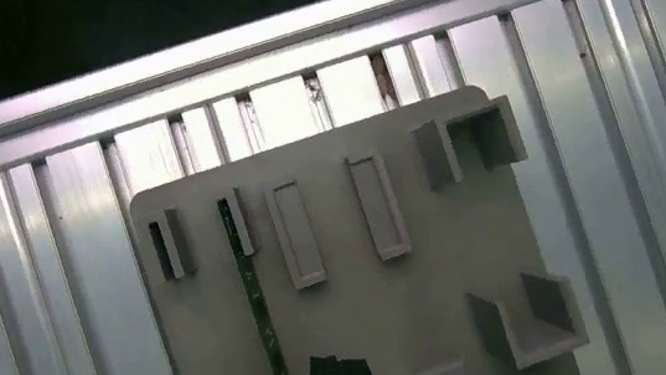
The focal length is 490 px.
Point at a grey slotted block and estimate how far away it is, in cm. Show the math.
Location: (521, 338)
Endpoints: (480, 336), (574, 301)
Size in the image = sqrt((574 - 480)^2 + (336 - 301)^2) = 100 px
True size: about 5.2 cm
Distance = focal length * true size / size in the image = 490 * 5.2 / 100 = 25.5 cm
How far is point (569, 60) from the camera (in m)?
0.285
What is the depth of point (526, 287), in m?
0.269
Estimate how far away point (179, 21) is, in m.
1.114
